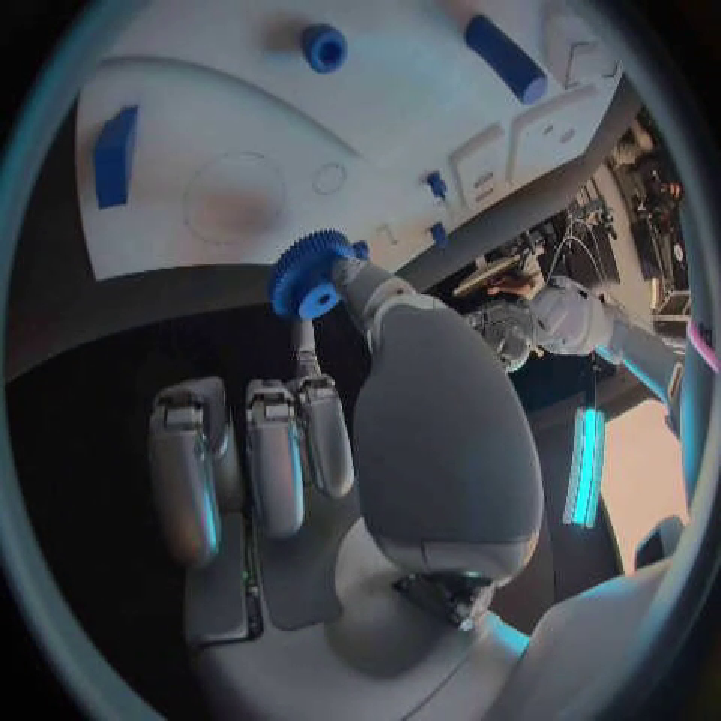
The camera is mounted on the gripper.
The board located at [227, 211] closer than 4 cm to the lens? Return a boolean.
false
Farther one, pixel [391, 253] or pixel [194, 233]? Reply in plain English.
The more distant is pixel [391, 253].
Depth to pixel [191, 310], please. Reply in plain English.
16.6 cm from the camera.
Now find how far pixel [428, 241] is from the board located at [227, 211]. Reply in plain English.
~28.3 cm
